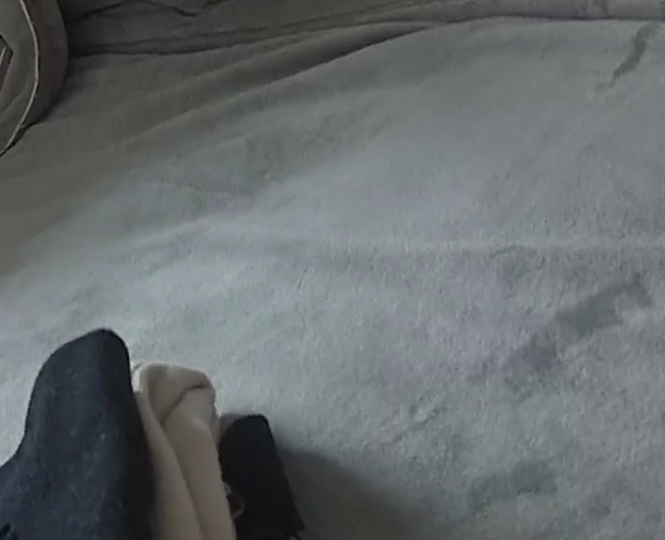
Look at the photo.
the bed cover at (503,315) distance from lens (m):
0.22
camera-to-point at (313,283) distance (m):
0.27
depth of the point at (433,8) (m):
0.36
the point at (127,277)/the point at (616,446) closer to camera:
point at (616,446)
